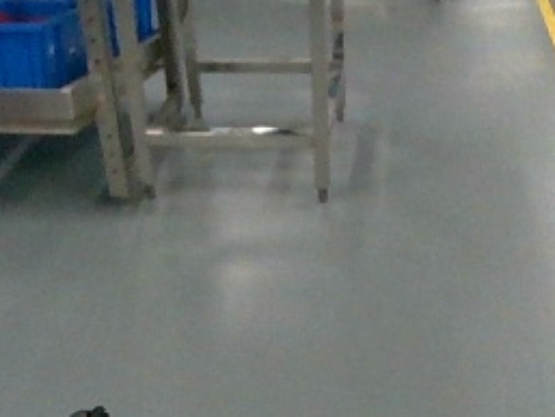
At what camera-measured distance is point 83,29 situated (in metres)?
2.125

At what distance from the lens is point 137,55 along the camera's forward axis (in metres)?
2.216

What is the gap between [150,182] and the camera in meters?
2.363

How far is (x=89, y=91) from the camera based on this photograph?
2198 mm

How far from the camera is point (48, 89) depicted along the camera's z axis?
207.6cm
